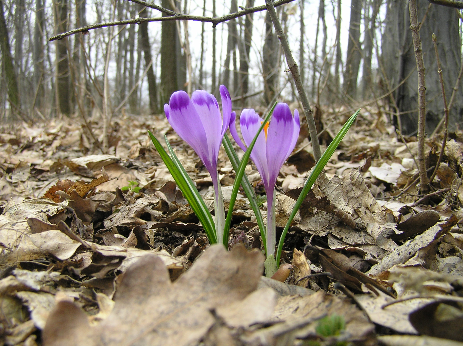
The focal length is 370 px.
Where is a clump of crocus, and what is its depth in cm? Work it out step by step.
Position in the image: (269, 157)
Endpoints: (270, 275), (276, 106)
Apparent size = √((276 - 270)² + (275 - 106)²) = 169 px
True size ≈ 10.8 cm
Depth = focal length × true size / apparent size = 370 × 10.8 / 169 = 23.6 cm
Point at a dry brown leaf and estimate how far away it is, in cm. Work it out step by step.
Position in the image: (412, 247)
Endpoints: (368, 274), (455, 219)
Apparent size = √((455 - 368)² + (274 - 219)²) = 103 px
True size ≈ 7.0 cm
Depth = focal length × true size / apparent size = 370 × 7.0 / 103 = 25.1 cm
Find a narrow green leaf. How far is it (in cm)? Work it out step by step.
Position in the image: (314, 178)
Endpoints: (276, 263), (357, 110)
Apparent size = √((357 - 276)² + (263 - 110)²) = 173 px
True size ≈ 11.2 cm
Depth = focal length × true size / apparent size = 370 × 11.2 / 173 = 24.0 cm
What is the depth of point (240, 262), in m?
0.187
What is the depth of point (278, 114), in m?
0.220
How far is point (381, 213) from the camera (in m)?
0.298
